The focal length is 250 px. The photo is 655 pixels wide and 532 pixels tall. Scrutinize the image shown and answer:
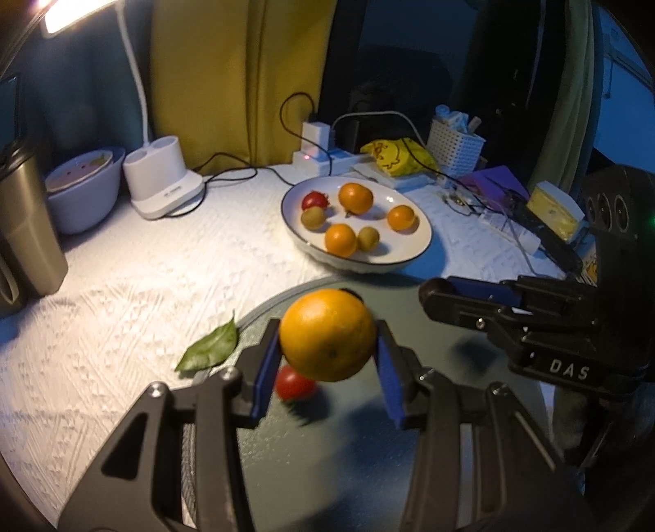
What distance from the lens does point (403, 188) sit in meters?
0.394

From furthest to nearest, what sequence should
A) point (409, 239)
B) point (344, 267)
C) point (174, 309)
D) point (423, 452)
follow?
point (409, 239) > point (344, 267) > point (174, 309) > point (423, 452)

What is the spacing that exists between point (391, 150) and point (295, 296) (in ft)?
0.999

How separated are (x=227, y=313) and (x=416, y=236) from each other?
0.737ft

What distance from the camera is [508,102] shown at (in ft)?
2.059

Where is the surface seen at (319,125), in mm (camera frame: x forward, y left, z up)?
(362, 11, 224)

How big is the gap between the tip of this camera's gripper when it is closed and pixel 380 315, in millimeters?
94

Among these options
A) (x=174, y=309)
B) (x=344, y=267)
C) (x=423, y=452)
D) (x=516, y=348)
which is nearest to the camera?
(x=423, y=452)

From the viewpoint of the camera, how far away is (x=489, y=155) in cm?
84.9

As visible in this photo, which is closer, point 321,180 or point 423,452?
point 423,452

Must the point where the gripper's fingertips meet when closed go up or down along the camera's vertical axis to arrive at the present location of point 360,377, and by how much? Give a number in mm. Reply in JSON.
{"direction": "down", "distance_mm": 48}

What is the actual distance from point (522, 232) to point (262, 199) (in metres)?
0.416

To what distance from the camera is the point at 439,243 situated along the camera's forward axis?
309 mm

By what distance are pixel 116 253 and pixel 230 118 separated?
249 millimetres

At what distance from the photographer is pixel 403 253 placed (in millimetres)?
269

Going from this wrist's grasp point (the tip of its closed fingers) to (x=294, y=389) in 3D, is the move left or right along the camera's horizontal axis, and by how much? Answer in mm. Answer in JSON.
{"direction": "left", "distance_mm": 18}

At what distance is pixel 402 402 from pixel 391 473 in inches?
4.20

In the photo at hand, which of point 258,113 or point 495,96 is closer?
point 258,113

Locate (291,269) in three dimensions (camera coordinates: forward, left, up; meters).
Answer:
(0.242, 0.033, -0.005)

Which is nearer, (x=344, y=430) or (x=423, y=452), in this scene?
(x=423, y=452)

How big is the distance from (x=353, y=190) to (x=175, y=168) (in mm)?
250

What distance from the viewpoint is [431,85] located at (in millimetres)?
542

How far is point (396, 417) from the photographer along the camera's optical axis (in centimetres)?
7.0

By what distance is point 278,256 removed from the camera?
252mm

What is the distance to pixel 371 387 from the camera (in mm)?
164

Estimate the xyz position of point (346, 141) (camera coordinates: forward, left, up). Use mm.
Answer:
(421, -38, 225)

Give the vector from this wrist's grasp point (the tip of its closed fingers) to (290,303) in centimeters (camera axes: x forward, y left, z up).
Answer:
(7.9, 3.0, 0.2)
